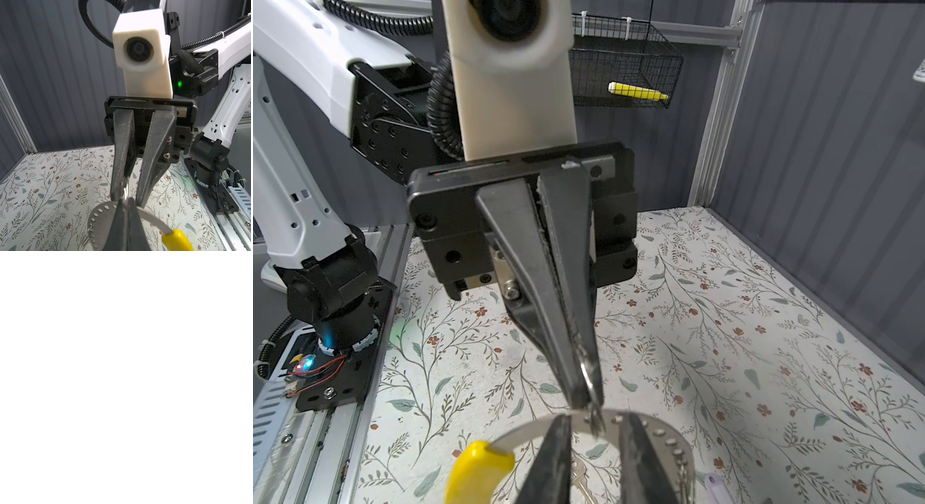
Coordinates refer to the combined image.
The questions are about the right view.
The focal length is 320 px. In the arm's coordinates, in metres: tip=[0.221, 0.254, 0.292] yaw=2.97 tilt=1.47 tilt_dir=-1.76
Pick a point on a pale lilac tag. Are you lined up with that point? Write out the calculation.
Pale lilac tag: pixel (722, 503)
Going straight down, the gripper lands at: (594, 433)
Gap right in the picture ~ 0.159 m
Gap up in the picture ~ 0.094 m (as if seen from straight overhead; perspective puts the point's pixel below the landing spot)
Picture right, in the arm's axes = (cos(yaw), sin(yaw)) = (cos(2.97), sin(2.97)) = (-0.985, 0.171)
Picture up, in the arm's axes = (-sin(yaw), cos(yaw)) = (-0.171, -0.985)
Move = gap right * picture right + gap up * picture up = 0.159 * (-0.985, 0.171) + 0.094 * (-0.171, -0.985) = (-0.173, -0.065) m
New position = tip + move = (0.221, 0.254) + (-0.173, -0.065) = (0.048, 0.189) m
Distance to move = sqrt((-0.173)**2 + (-0.065)**2) = 0.185 m
Lined up (within 0.02 m)? 0.185 >= 0.02, so no
